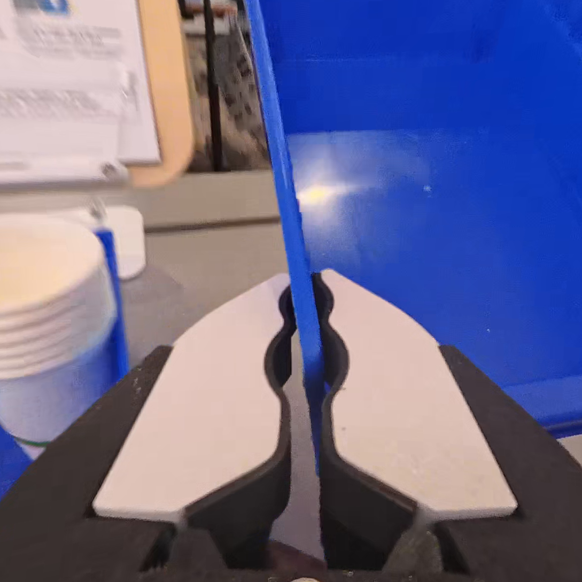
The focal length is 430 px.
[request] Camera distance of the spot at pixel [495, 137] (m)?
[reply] 0.277
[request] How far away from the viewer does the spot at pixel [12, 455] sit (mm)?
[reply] 304
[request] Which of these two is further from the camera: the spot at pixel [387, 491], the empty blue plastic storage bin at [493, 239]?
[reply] empty blue plastic storage bin at [493, 239]
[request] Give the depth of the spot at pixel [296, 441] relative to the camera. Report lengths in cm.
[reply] 32.1
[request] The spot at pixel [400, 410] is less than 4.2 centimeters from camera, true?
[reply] No.
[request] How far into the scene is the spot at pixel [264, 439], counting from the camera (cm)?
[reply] 7.3
